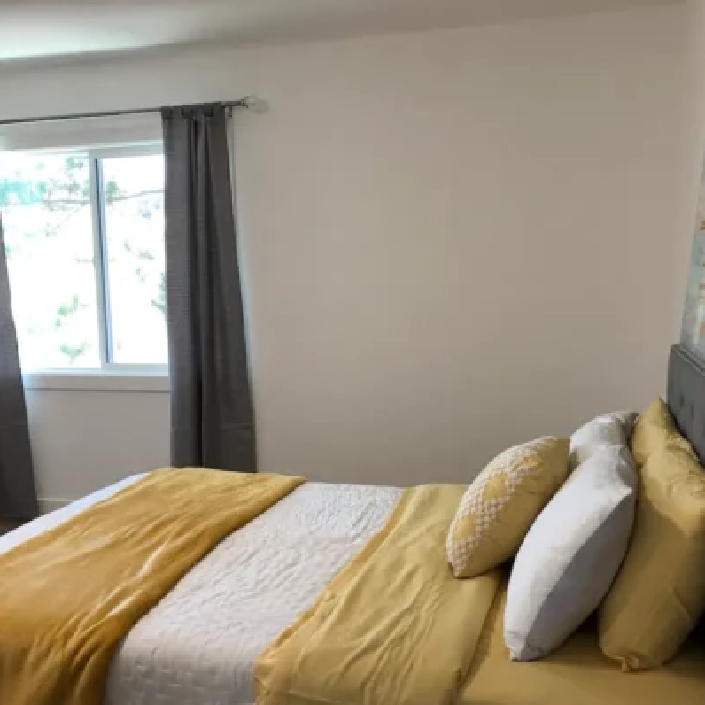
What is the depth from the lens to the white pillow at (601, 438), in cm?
241.7
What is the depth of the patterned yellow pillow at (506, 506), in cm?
218.4
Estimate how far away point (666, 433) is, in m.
2.350
